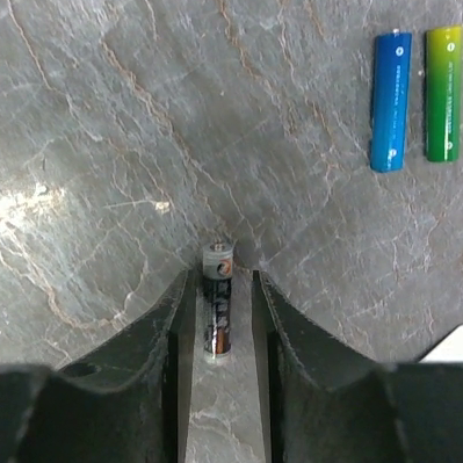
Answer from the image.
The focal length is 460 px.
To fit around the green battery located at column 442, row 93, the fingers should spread 1 cm.
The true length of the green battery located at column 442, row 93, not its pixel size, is 4 cm.
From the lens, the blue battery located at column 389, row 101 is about 14 cm away.
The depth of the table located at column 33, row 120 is 13 cm.
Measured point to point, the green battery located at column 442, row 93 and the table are 13 cm apart.
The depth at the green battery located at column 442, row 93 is 14 cm.
